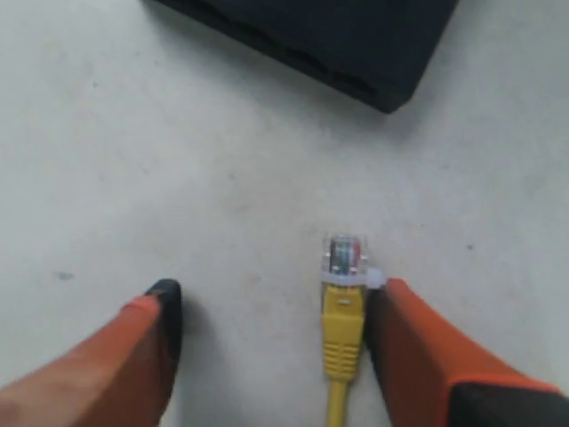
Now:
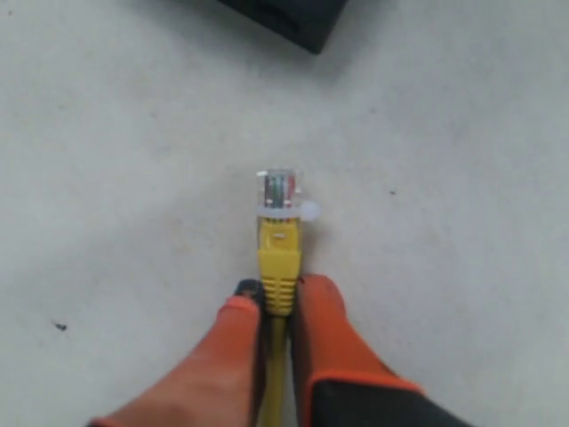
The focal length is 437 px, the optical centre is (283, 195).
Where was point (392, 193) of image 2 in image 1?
[469, 248]
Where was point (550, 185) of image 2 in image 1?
out of view
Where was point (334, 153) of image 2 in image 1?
[408, 209]
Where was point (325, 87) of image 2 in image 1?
[397, 146]
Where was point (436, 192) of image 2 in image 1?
[512, 246]
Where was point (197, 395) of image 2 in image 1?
on the gripper
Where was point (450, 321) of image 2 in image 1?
hidden
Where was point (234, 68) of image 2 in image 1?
[307, 131]
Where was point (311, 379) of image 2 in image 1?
on the gripper
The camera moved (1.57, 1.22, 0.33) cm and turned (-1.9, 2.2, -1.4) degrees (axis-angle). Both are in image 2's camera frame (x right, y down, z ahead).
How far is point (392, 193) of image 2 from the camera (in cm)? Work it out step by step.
Match in image 1: (469, 248)
Lens distortion: small
Without the rotation = (469, 248) rotated by (1.9, -2.2, 1.4) degrees = (448, 237)
Shift in x = 448 - 392 = 56 px
Pixels from centre = 448 - 283 = 165 px
Depth = (focal length * move right - pixels from centre * move ahead) / shift = (437 * 1.57 - 165 * 0.33) / 56 = (686.09 - 54.45) / 56 = 631.64 / 56 = 11.3 cm
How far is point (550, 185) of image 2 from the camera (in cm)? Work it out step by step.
Match in image 1: out of view, so can't triangulate
Depth by eye ~ 12.0 cm
